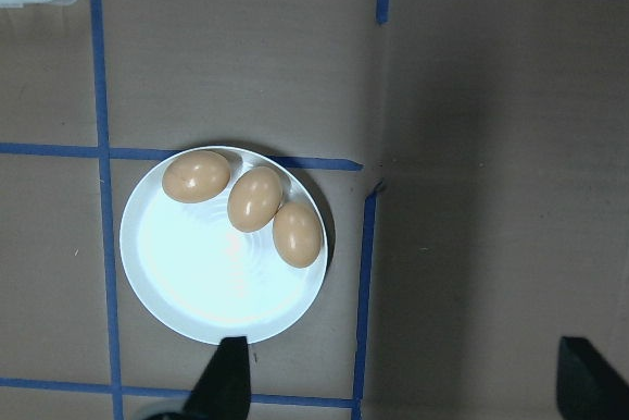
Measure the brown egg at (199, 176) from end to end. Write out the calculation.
True size ≈ 5.3 cm
Edge pixels: (163, 176), (229, 176)
Size in the image = 229 − 163 = 66 px
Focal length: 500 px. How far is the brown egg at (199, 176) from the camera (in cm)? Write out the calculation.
Distance from the camera = focal length × true size / size in the image = 500 × 5.3 / 66 = 40.2 cm
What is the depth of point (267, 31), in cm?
41.5
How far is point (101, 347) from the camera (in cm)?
48.3
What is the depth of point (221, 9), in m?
0.41
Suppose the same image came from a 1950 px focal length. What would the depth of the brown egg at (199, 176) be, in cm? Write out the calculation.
Distance from the camera = focal length × true size / size in the image = 1950 × 5.3 / 66 = 156.6 cm
